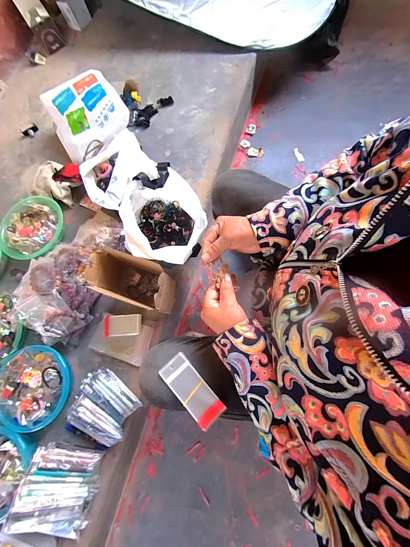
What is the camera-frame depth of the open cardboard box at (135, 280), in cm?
62.6
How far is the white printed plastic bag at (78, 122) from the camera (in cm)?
81.9
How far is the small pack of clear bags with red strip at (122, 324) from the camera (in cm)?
67.9
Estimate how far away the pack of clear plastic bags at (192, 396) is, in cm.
36.2
